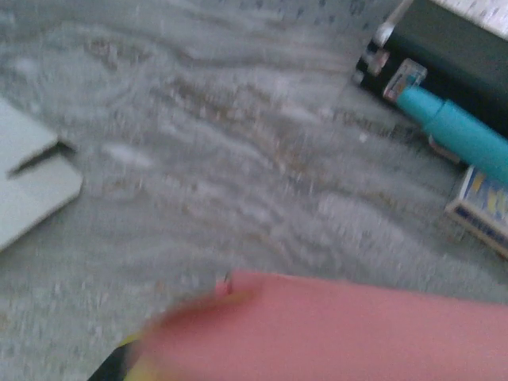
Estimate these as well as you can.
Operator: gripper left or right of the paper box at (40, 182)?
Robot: Right
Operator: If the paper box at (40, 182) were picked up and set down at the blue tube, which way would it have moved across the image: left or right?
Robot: Right
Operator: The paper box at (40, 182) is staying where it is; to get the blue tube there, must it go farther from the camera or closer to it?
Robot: Closer
